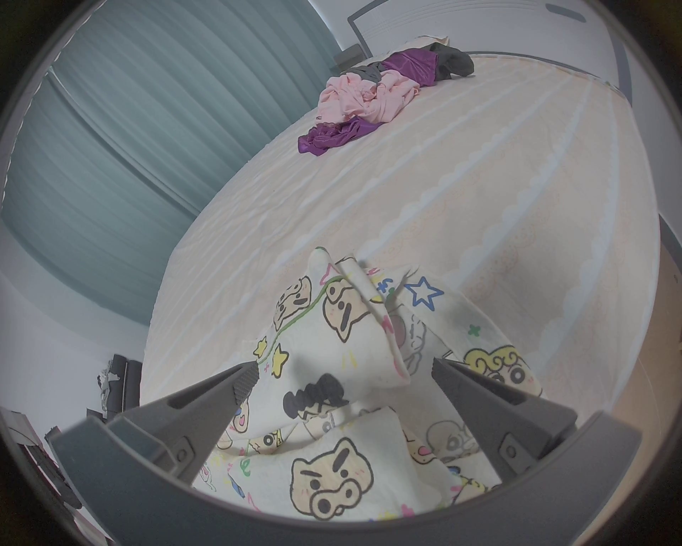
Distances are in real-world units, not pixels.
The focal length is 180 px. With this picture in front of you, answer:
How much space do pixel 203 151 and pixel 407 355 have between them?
5.467ft

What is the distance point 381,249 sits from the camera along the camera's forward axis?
0.550 feet

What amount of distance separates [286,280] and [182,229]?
67.53 inches

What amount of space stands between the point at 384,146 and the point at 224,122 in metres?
1.440

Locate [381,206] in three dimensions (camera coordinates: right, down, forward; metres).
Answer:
(0.045, -0.075, 0.193)

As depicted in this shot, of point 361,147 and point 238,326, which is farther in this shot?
point 361,147

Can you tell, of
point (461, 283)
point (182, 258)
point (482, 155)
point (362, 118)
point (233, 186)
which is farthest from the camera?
point (233, 186)

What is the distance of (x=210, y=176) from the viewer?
111.5 centimetres

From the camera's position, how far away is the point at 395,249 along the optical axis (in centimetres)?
16.0

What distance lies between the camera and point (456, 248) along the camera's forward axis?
0.131 metres

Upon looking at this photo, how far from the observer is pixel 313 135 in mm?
387

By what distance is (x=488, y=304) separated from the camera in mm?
101

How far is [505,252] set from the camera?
0.353ft

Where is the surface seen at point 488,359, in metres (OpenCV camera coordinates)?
(0.086, 0.049, 0.082)

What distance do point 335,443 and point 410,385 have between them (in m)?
0.060

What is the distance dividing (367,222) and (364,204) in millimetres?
31

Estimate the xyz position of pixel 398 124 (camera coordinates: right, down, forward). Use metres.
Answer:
(0.106, -0.278, 0.273)

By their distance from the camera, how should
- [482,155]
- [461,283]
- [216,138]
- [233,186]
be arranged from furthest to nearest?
[216,138] > [233,186] > [482,155] > [461,283]

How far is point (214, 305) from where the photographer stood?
28.1 cm

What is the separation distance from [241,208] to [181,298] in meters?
0.311

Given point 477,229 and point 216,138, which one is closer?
point 477,229

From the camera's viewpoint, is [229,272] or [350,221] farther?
[229,272]

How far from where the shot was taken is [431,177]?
178 mm
